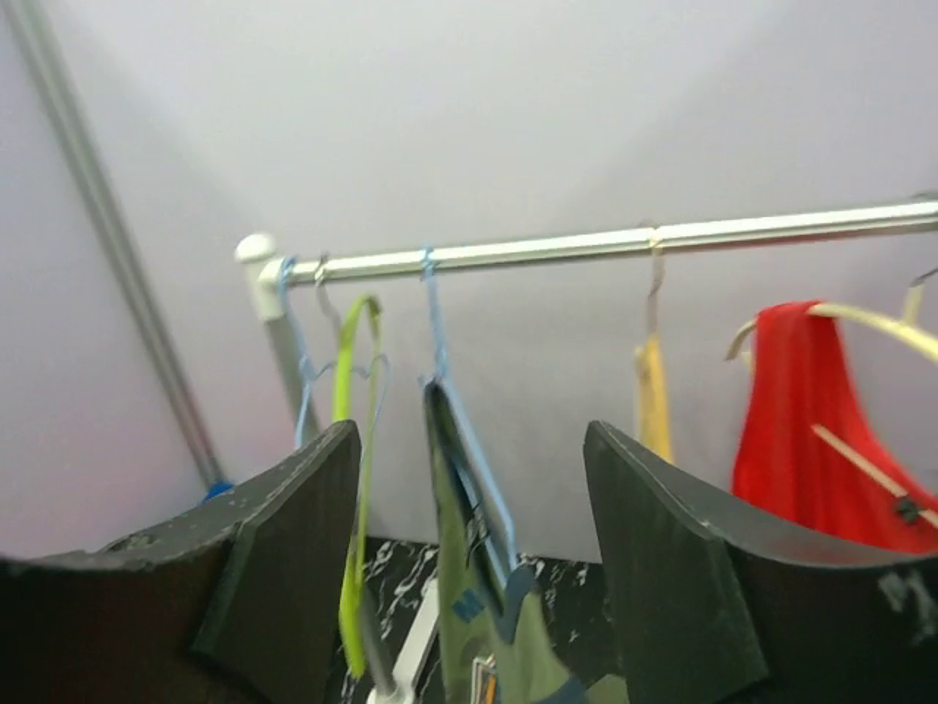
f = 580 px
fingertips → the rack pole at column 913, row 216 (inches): 12.4
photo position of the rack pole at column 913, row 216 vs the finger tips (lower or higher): higher
